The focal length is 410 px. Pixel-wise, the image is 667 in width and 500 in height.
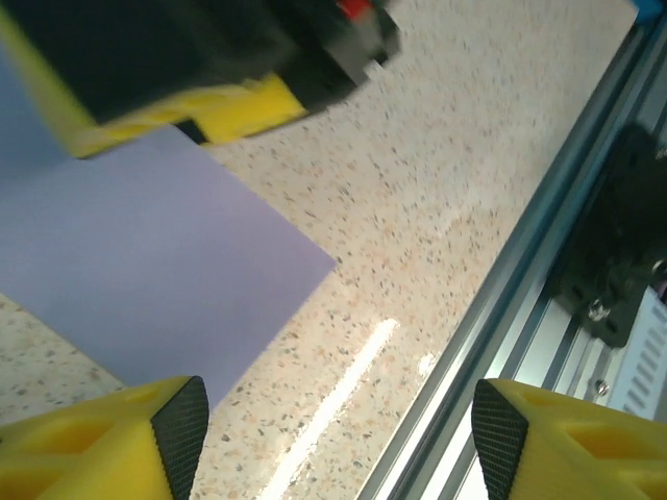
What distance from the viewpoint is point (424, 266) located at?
243 millimetres

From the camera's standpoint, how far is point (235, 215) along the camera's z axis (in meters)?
0.21

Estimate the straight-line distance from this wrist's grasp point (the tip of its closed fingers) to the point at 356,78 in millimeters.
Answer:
108

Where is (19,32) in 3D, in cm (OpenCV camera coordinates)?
(-6.9, -4.8, 8.8)

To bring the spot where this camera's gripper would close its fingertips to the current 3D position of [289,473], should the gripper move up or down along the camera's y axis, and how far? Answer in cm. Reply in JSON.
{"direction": "down", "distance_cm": 7.0}

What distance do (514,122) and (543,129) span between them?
0.03m

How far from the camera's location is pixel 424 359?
8.97 inches

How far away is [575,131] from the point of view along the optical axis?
0.33 metres

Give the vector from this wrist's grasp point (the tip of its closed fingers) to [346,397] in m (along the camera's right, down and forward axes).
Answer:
(0.005, 0.041, 0.113)

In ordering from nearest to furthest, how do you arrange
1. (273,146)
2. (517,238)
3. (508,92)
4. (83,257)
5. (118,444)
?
(118,444)
(83,257)
(273,146)
(517,238)
(508,92)

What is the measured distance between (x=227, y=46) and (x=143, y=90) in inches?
0.80

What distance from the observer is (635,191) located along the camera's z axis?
0.28 m

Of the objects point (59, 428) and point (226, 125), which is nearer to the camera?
point (59, 428)

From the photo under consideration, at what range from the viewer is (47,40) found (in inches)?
3.44

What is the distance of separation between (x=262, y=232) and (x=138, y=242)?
0.06 m

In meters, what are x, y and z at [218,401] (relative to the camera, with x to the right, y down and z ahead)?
(-0.053, 0.070, 0.185)

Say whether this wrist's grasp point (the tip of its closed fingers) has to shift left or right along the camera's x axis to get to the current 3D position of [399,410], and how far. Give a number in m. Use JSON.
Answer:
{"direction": "right", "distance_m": 0.034}

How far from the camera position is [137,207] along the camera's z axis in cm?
19.3

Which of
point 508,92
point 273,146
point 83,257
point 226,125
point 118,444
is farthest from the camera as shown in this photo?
point 508,92

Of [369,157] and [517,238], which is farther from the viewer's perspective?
[517,238]

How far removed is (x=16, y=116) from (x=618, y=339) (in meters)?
0.37

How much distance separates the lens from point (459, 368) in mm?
235

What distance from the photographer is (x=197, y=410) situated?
0.09 meters

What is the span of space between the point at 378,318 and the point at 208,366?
0.09m

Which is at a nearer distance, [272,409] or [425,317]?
[272,409]

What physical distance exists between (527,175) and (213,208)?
0.22 m

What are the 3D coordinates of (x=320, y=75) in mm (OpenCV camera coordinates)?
(-5, -64, 148)
